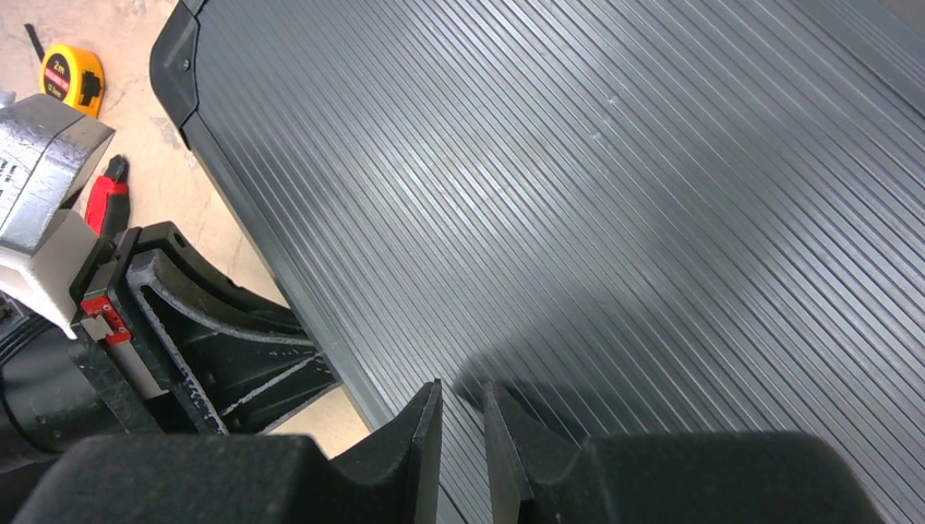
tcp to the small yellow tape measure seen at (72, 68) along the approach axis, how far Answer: 30.6 centimetres
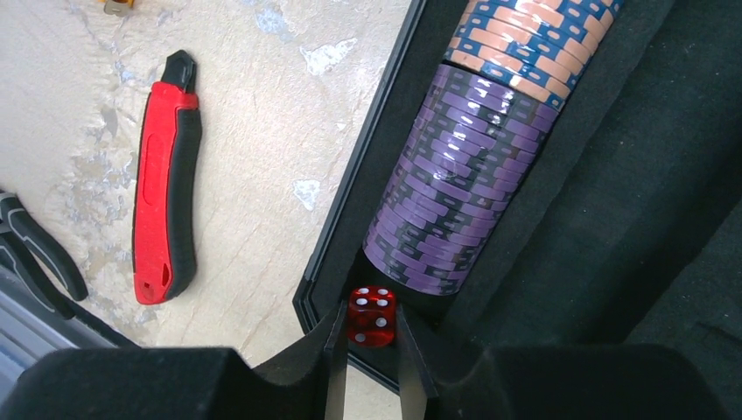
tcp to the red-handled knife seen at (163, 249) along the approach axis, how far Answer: 7.6 centimetres
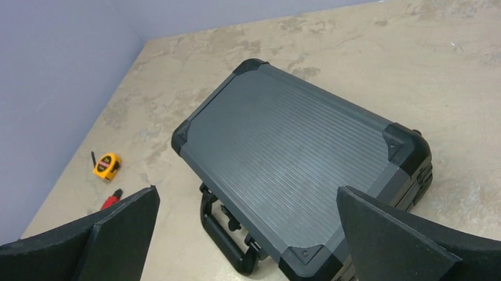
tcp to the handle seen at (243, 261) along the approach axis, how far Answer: 9.0 centimetres
